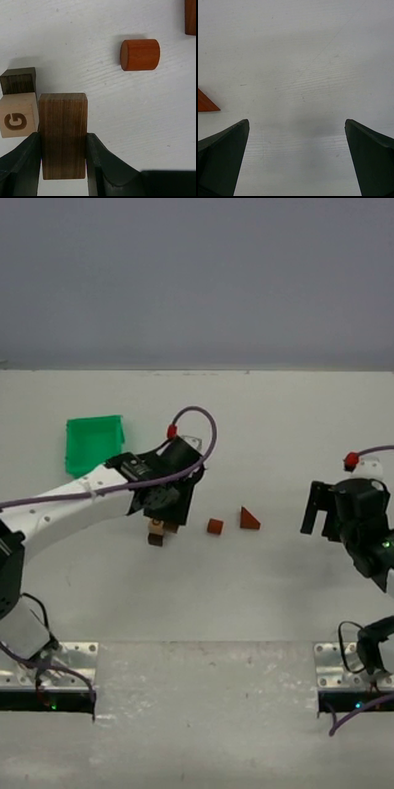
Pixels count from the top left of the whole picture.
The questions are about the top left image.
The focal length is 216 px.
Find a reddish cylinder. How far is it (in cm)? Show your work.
Location: (139, 54)
Edges: (139, 39), (139, 70)
Apparent size = 70 - 39 = 31 px
True size ≈ 2.8 cm
Depth = focal length * true size / apparent size = 216 * 2.8 / 31 = 19.5 cm
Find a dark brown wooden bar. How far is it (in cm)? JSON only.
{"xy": [63, 116], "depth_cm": 13.3}
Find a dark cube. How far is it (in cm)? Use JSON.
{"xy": [18, 80], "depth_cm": 19.4}
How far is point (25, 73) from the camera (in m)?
0.194
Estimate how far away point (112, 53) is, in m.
0.219
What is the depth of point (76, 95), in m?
0.138
